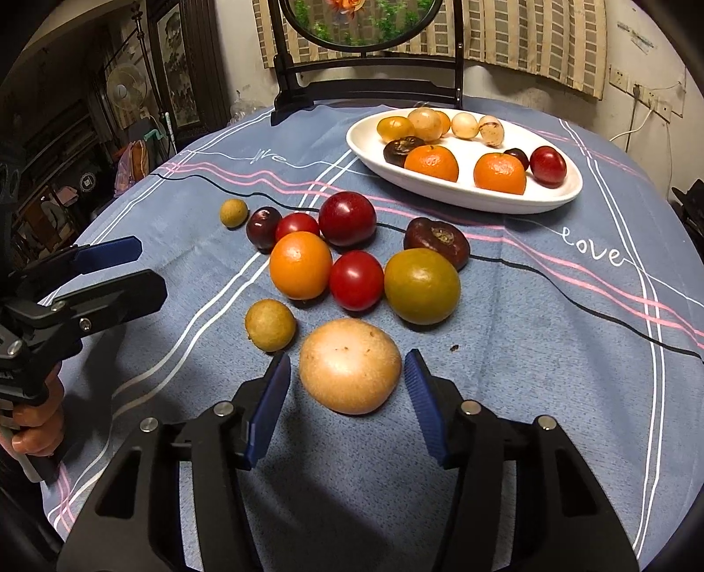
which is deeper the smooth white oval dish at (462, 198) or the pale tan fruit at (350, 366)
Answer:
smooth white oval dish
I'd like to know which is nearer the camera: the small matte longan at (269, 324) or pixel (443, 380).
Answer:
pixel (443, 380)
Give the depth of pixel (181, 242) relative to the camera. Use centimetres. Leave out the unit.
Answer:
22
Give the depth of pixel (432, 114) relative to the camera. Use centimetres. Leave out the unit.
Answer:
26
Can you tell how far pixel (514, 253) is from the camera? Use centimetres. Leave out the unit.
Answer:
15
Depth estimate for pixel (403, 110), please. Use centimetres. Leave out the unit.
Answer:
31
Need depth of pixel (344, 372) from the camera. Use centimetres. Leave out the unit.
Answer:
10
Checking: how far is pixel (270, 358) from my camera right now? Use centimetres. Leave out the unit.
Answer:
14
